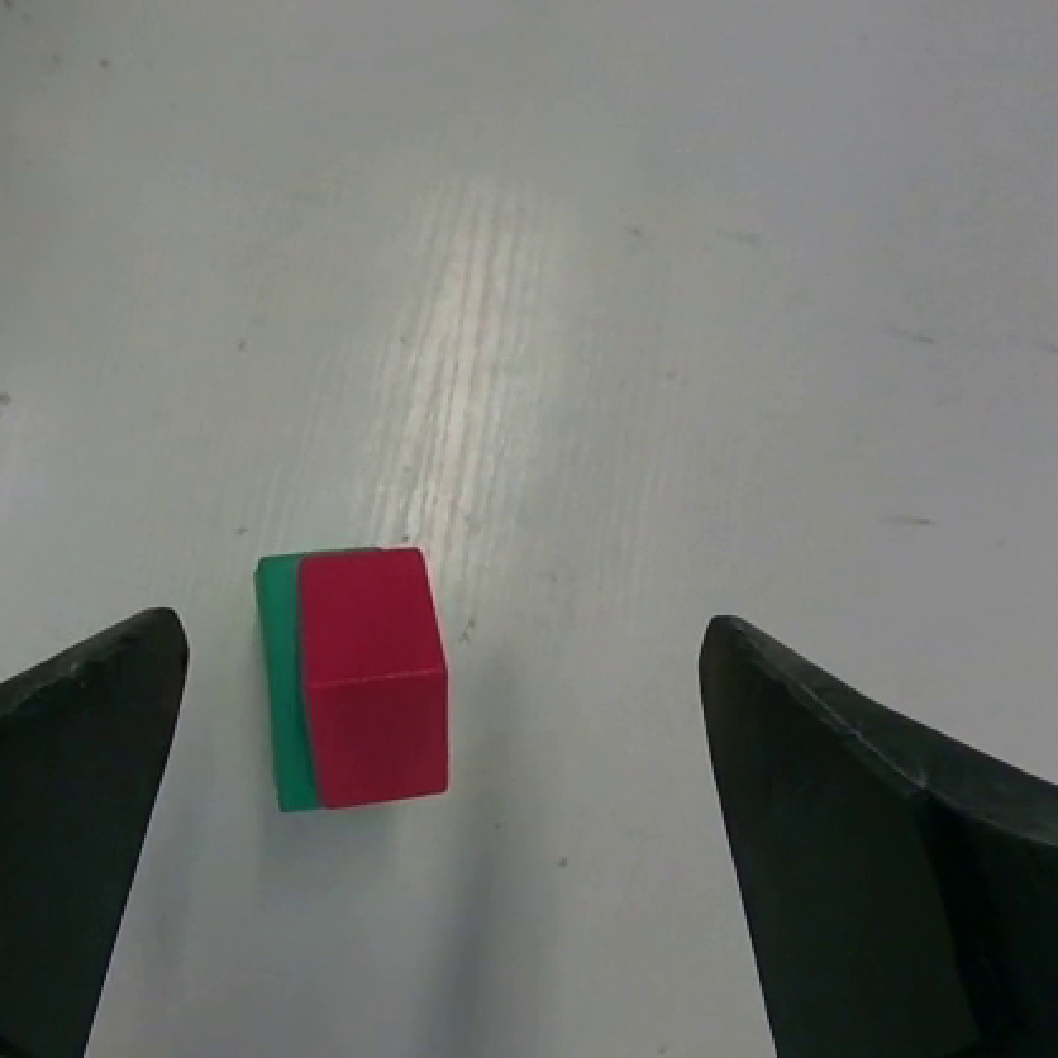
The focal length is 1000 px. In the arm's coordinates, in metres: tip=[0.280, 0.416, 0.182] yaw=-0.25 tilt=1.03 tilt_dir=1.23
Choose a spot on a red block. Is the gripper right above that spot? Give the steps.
Red block: pixel (370, 641)
Spot straight below the gripper: (406, 642)
Gap right in the image: about -0.007 m
Gap up in the image: about 0.000 m
Image right, in the arm's axes = (cos(yaw), sin(yaw)) = (cos(-0.25), sin(-0.25)) = (0.969, -0.247)
Image up, in the arm's axes = (-sin(yaw), cos(yaw)) = (0.247, 0.969)
Move = gap right * image right + gap up * image up = -0.007 * (0.969, -0.247) + 0.000 * (0.247, 0.969) = (-0.007, 0.002) m
Target = tip + move = (0.280, 0.416) + (-0.007, 0.002) = (0.273, 0.418) m
Distance to move = sqrt((-0.007)^2 + 0.002^2) = 0.007 m
Lined up (within 0.02 m)? 0.007 < 0.02, so yes
